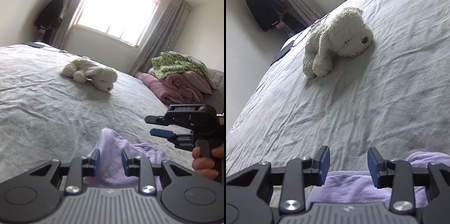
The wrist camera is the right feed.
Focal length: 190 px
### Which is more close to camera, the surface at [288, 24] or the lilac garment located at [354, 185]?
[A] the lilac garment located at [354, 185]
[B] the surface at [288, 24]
A

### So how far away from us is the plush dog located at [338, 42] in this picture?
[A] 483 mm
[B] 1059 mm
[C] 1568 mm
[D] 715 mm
A

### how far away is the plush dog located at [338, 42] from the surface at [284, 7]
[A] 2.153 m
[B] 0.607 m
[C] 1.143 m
A

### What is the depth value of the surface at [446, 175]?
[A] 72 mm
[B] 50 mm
A

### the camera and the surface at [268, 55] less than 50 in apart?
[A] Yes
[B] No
B

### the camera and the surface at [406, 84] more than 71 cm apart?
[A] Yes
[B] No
B

